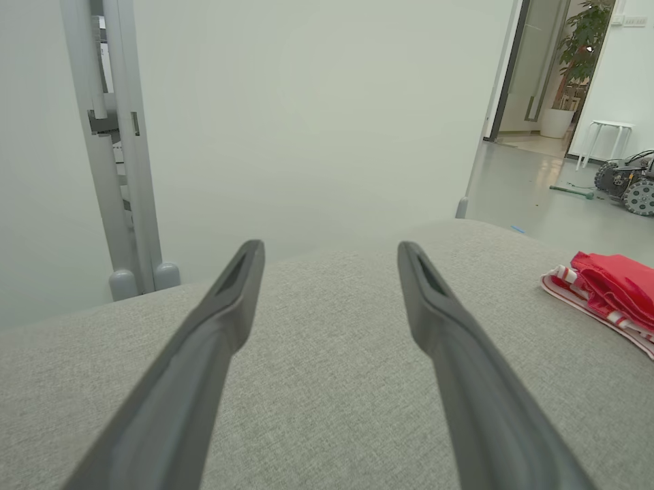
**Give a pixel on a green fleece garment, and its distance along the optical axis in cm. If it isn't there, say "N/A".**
N/A

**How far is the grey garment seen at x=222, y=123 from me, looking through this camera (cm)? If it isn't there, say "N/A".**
N/A

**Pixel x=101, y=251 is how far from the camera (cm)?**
55.2 centimetres

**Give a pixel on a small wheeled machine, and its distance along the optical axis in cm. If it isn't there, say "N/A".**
x=653, y=187, 184.1 centimetres

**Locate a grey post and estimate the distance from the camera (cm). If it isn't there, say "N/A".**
x=105, y=173, 50.7 centimetres

